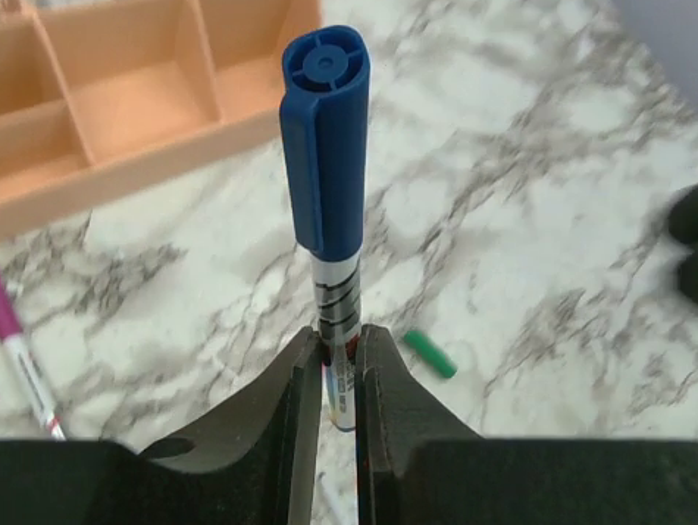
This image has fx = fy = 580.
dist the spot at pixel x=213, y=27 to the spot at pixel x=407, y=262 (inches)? 7.8 inches
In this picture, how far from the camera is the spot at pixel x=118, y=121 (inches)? 13.4 inches
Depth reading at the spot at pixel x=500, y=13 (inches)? 21.6 inches
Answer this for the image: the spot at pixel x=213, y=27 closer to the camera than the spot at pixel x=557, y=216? yes
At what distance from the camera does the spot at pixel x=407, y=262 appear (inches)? 16.0 inches
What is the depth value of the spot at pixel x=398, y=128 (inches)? 17.7 inches
